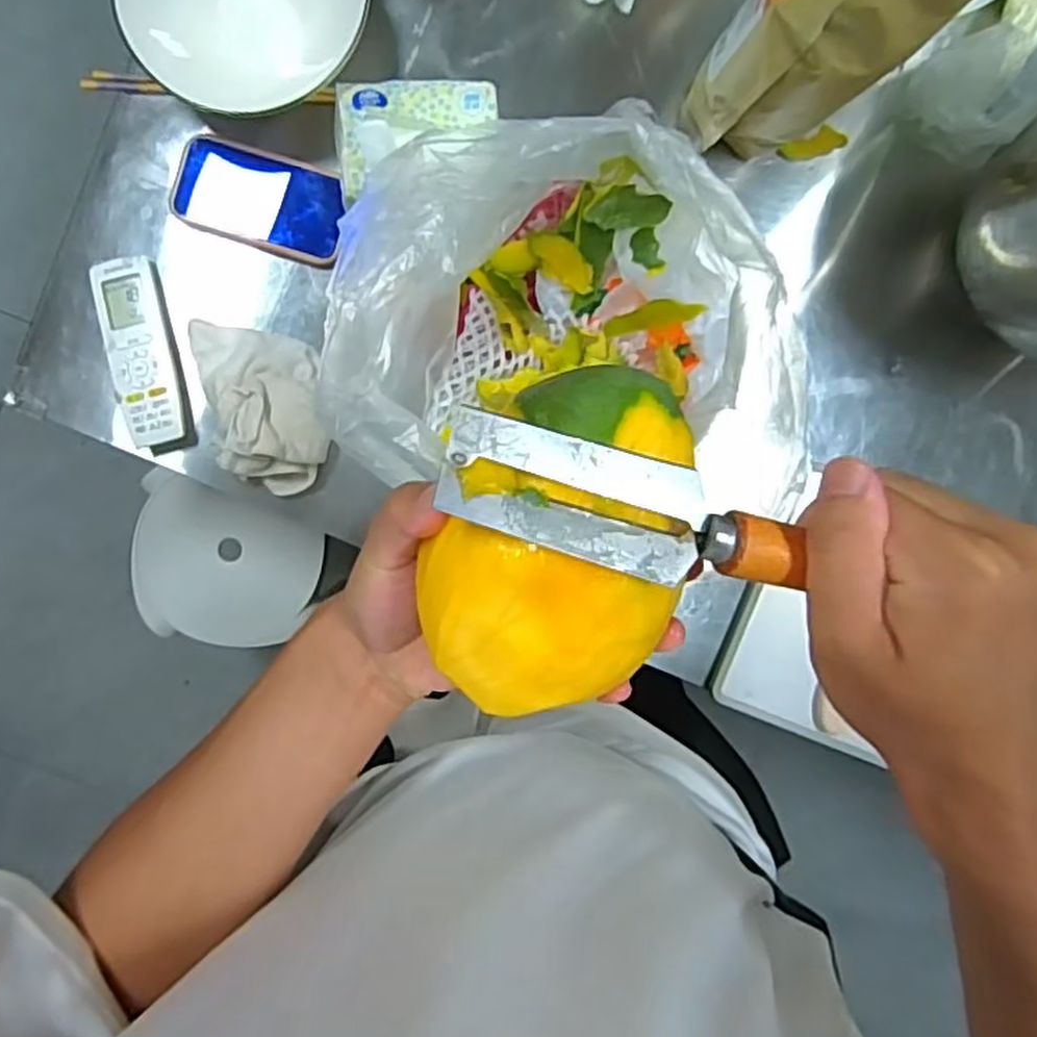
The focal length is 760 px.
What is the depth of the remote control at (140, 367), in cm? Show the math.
Opposite edges: (119, 258), (165, 453)
True span across the view ≈ 17.0 cm
Span in the image = √((165 - 119)² + (453 - 258)²) = 200 px
Distance from the camera = focal length × true span / span in the image = 760 × 17.0 / 200 = 64.6 cm
